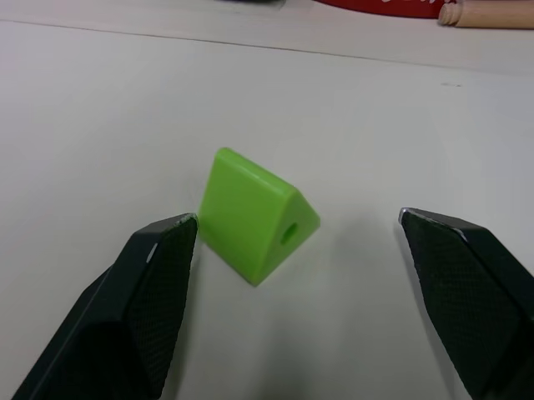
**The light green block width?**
1.5in

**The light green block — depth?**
3.9in

